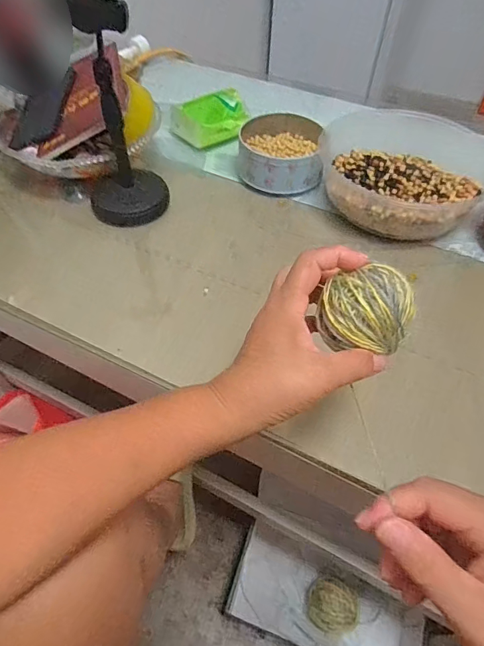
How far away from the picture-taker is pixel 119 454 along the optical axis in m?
0.248

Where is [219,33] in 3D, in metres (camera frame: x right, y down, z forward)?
(-0.088, -1.108, 1.608)

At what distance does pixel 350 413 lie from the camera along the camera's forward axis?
1.375 ft

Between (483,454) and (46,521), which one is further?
(483,454)

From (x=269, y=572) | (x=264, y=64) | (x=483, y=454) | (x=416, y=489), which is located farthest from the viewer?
(x=264, y=64)

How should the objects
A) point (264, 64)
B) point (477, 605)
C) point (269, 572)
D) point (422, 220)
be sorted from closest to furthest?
point (477, 605)
point (422, 220)
point (269, 572)
point (264, 64)

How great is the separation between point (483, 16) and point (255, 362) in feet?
6.951

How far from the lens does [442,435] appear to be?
0.409 m

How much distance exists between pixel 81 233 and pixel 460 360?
22.17 inches

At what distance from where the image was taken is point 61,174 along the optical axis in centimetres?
58.0

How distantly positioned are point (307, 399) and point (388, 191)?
1.438 feet

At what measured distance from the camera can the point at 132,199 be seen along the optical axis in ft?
1.927

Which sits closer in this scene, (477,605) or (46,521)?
(477,605)

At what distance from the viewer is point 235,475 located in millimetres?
782

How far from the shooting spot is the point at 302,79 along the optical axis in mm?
1703

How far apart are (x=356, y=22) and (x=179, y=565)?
177.8 centimetres

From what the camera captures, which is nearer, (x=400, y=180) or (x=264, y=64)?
(x=400, y=180)

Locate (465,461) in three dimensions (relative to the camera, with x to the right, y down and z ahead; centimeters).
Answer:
(21.0, 13.0, 39.4)

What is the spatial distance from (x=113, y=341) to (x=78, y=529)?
19.50 inches

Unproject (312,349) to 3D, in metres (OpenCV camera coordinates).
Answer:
(0.046, 0.018, 0.276)

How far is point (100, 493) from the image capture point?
242 mm

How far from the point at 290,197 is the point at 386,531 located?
50.0cm

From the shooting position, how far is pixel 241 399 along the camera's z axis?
0.858 feet
